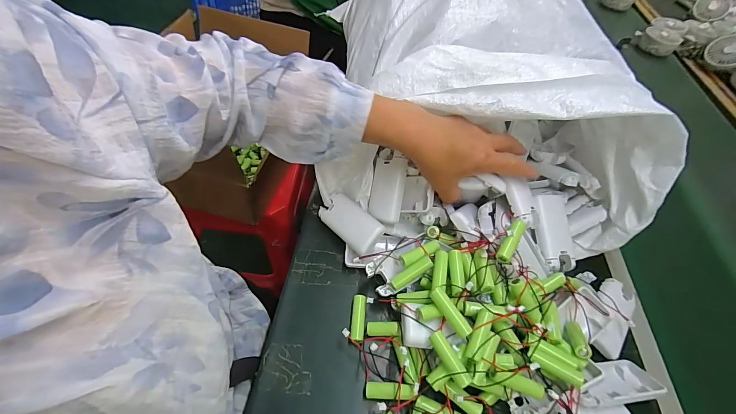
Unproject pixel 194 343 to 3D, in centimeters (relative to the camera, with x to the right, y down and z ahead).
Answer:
(-11.7, 9.2, 22.4)

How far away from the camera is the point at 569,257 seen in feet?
1.296

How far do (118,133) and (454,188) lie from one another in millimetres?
307

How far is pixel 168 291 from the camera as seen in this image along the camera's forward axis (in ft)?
0.698

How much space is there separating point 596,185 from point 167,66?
1.571 feet

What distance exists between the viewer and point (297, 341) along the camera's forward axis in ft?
1.146

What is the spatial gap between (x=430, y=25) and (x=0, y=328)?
448 mm

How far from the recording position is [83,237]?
6.96 inches

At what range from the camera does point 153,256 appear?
20.5 cm

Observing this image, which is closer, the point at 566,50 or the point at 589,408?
the point at 589,408

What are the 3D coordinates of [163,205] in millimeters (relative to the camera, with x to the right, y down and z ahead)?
(-123, -1, 200)

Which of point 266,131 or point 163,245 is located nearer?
point 163,245

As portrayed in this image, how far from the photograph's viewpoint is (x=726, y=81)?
0.790 meters

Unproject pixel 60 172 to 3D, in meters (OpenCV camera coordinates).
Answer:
(-0.139, -0.016, 0.151)

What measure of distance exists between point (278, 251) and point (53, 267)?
68.2 centimetres

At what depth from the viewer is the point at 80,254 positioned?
17.7 cm

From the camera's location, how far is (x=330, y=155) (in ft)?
1.174

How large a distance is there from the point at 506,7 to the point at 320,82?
0.857 ft

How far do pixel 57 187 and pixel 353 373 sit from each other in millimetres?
288

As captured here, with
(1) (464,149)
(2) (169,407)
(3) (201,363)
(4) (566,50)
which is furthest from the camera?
(4) (566,50)

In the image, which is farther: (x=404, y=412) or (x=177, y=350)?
(x=404, y=412)

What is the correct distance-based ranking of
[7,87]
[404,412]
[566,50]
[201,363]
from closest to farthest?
[7,87] → [201,363] → [404,412] → [566,50]

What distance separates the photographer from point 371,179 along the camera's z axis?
0.425 m
